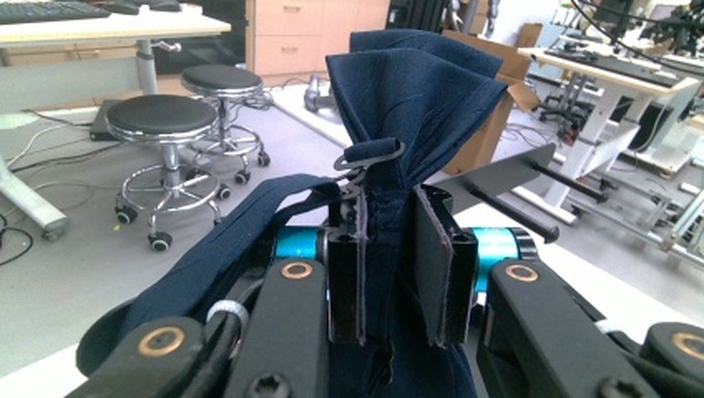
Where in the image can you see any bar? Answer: 505,176
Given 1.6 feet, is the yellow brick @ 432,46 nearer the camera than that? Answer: I'd need a view that shows the yellow brick, and this one doesn't.
